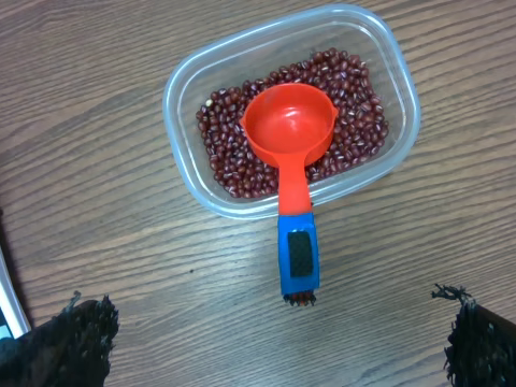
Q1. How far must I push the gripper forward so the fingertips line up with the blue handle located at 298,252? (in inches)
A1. around 3.7 in

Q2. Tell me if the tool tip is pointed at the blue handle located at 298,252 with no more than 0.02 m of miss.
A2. nope

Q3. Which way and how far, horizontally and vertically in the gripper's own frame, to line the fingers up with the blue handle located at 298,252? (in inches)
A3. 0.2 in to the right; 1.7 in down

